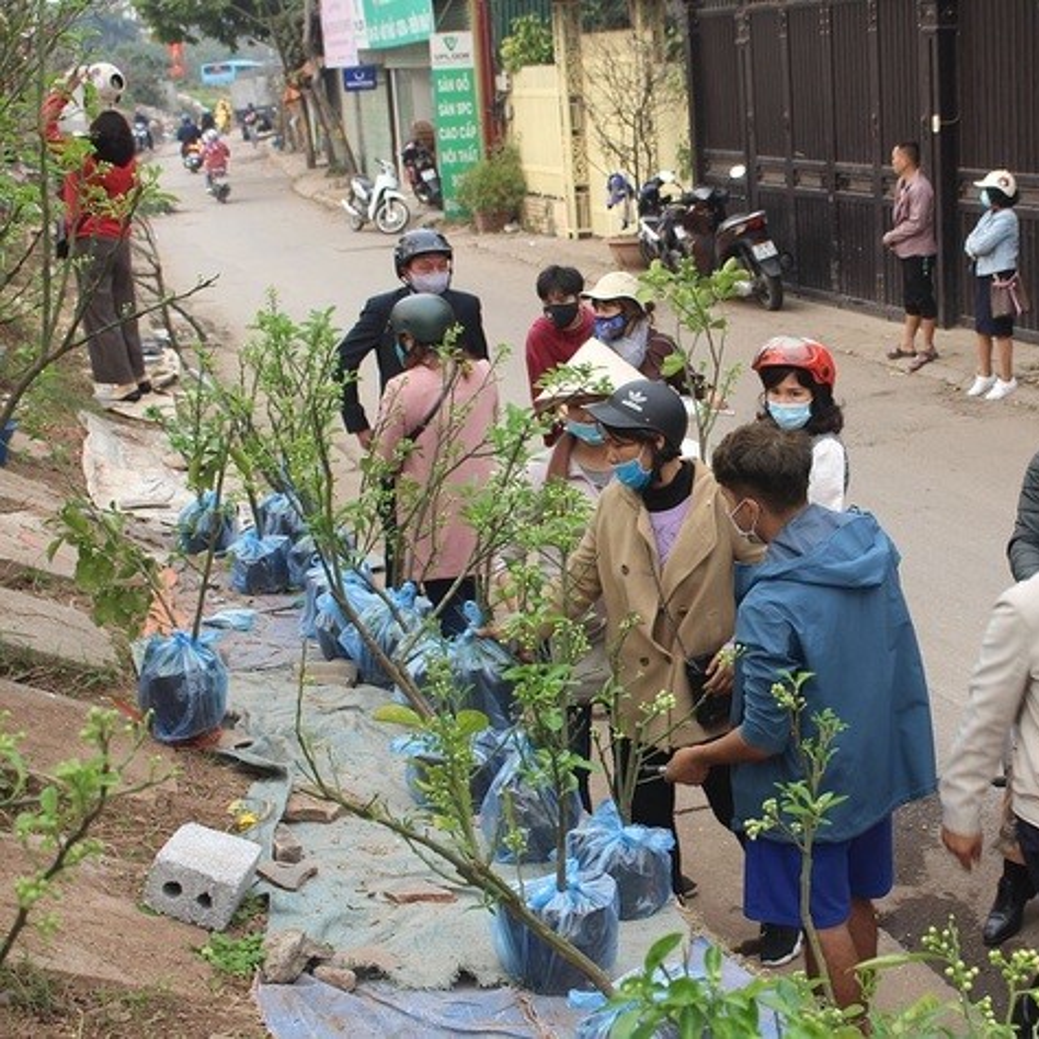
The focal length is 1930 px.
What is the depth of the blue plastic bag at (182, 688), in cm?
593.8
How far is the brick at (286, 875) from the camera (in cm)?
510.2
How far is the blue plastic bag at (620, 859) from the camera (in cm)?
500.4
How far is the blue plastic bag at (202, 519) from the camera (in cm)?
879.7
